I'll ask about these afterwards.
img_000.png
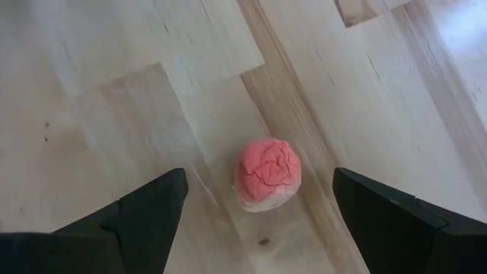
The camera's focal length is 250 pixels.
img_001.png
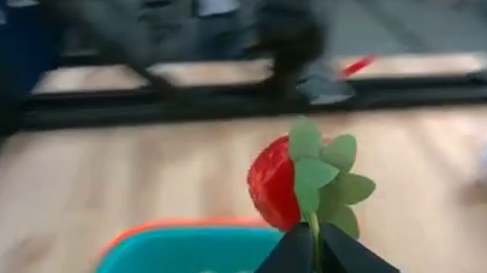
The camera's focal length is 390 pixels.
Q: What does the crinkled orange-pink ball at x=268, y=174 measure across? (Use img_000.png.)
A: Probably around 2.8 centimeters.
